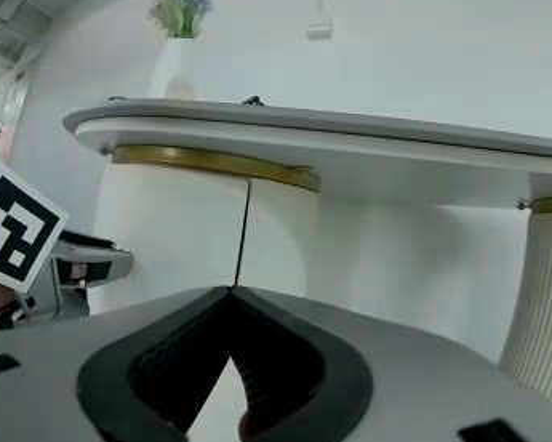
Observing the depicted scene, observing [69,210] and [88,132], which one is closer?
[88,132]

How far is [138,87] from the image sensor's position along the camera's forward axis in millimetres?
954

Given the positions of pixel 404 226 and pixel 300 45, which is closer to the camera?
pixel 404 226

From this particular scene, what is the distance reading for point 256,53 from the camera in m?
0.778

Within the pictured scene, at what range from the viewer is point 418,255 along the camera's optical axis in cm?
62.1

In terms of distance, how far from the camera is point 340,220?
67.4 centimetres

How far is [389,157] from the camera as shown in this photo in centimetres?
20.5

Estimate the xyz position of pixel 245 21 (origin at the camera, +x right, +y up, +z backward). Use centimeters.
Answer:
(-10.1, 82.5, -79.0)

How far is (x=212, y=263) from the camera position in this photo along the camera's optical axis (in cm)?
27.0

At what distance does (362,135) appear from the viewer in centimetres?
19.6

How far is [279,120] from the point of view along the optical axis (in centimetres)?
19.1

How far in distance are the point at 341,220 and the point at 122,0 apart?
2.039m

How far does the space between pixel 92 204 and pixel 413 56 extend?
5.009ft

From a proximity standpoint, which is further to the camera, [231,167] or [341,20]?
[341,20]

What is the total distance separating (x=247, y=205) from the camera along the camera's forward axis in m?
0.279

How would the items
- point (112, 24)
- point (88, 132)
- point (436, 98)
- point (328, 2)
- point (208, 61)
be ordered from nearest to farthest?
1. point (88, 132)
2. point (436, 98)
3. point (328, 2)
4. point (208, 61)
5. point (112, 24)

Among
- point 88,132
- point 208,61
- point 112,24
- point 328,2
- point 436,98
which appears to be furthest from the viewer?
point 112,24

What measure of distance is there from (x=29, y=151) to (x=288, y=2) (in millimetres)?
2249

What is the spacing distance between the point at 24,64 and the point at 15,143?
1.380m

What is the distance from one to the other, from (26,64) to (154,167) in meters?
3.702

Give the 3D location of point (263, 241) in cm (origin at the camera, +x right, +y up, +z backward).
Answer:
(-1.5, -2.5, -30.0)

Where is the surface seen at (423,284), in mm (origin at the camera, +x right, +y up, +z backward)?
(388, -176, -618)

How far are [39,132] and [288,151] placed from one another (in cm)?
225.8
